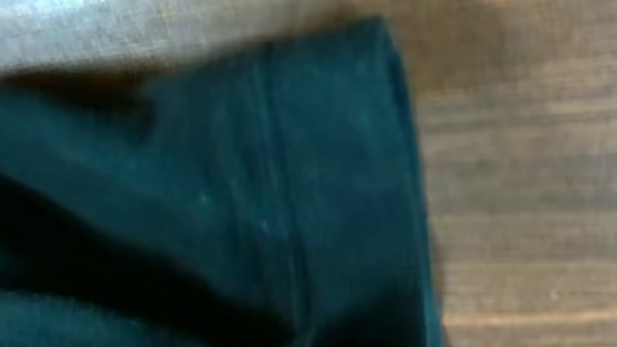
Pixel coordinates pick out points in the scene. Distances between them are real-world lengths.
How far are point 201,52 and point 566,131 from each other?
0.076 meters

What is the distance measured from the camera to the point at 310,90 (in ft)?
0.425

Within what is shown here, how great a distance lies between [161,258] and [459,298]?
73mm

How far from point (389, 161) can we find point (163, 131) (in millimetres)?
49

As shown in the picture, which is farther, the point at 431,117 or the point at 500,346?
the point at 500,346

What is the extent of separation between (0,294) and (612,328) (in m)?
0.152

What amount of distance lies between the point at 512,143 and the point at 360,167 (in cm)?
3.2

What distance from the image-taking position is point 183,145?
0.141 metres

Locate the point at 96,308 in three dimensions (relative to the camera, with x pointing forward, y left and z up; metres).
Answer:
(0.168, 0.055, -0.035)

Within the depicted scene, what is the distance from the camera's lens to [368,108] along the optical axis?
129 mm

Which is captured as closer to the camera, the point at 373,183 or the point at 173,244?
the point at 373,183

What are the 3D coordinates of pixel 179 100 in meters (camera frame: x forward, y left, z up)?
(0.138, 0.027, 0.016)

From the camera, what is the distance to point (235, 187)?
0.470ft

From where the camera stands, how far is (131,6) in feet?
0.432

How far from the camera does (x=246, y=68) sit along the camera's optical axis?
0.131m

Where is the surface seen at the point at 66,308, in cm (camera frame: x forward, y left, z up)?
(16.9, 6.2, -3.5)

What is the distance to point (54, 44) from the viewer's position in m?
0.140

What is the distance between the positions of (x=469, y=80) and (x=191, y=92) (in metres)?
0.057

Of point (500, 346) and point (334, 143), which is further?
point (500, 346)

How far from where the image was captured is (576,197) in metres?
0.132

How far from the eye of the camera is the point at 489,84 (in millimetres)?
124
